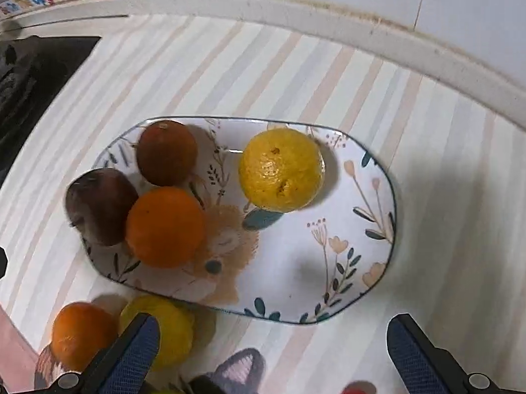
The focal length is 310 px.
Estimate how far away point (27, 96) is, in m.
0.356
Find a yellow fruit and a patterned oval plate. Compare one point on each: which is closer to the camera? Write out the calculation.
Yellow fruit: at (280, 167), depth ≈ 19.8 cm
Patterned oval plate: at (300, 266), depth ≈ 23.7 cm
Comparison: 19.8 < 23.7
Closer to the camera: yellow fruit
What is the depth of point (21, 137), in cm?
33.4
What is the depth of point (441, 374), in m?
0.072
